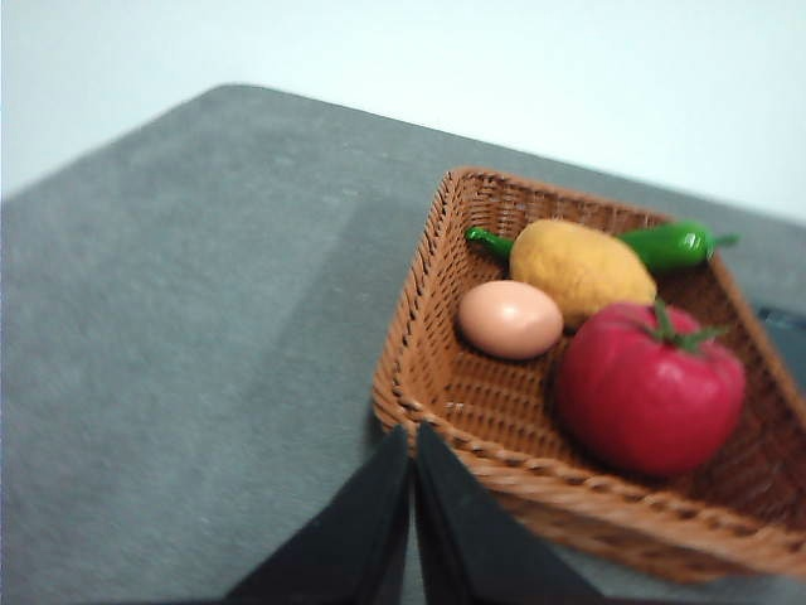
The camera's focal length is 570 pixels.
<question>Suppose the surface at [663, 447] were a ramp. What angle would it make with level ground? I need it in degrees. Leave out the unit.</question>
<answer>88</answer>
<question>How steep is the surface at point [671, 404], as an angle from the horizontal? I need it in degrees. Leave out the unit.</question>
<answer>68</answer>
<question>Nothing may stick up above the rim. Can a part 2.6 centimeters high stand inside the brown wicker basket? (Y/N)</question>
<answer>Y</answer>
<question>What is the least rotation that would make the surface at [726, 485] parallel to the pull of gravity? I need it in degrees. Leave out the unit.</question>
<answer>26</answer>
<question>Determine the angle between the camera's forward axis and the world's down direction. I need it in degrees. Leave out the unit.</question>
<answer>57</answer>
